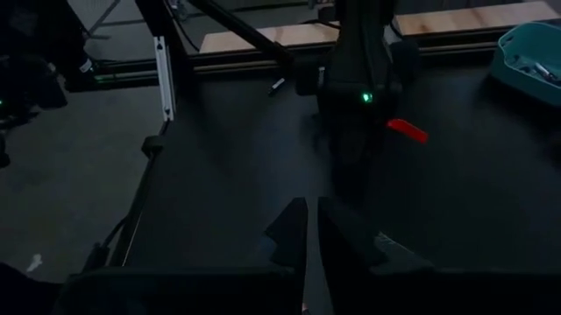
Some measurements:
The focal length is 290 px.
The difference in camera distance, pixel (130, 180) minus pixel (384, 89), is 126.2cm.
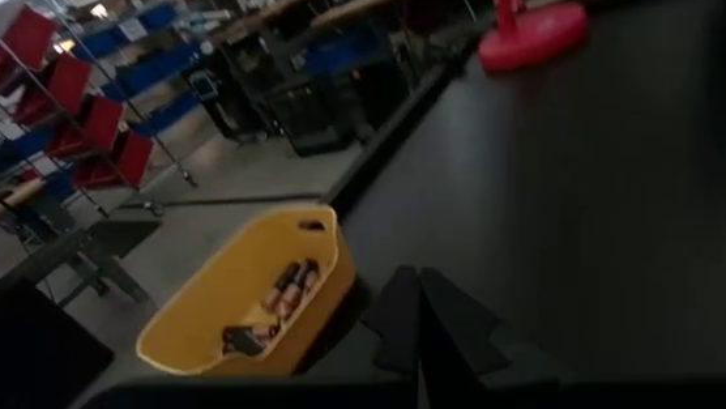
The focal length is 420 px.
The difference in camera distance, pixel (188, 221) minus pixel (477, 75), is 258.2cm.
